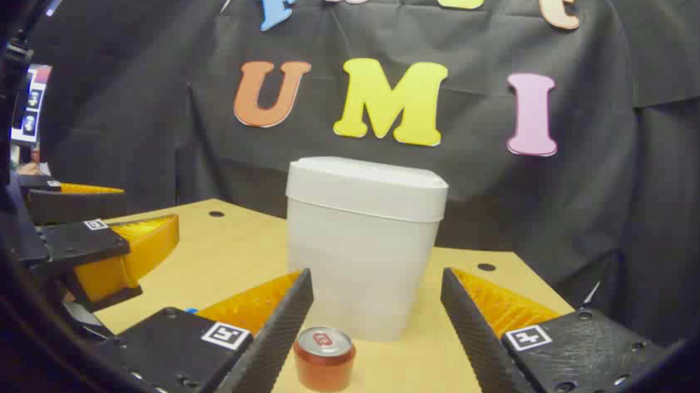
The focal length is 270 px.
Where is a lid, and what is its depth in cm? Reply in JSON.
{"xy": [347, 184], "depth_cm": 30.2}
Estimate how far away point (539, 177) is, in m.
0.73
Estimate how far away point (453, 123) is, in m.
0.80
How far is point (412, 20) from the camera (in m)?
0.83
